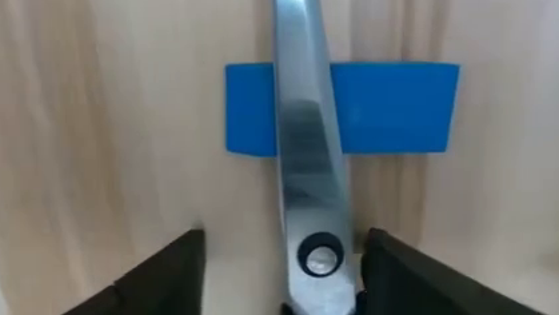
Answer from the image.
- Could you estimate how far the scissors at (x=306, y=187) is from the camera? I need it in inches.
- It's 3.3 in away.
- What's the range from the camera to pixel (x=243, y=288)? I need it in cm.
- That's 10.4 cm.
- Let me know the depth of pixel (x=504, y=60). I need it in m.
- 0.098 m, roughly.
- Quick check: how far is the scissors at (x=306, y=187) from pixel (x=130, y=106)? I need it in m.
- They're about 0.039 m apart.
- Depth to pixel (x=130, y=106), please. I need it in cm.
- Roughly 8.6 cm from the viewpoint.
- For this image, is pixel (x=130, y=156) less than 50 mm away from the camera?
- Nope
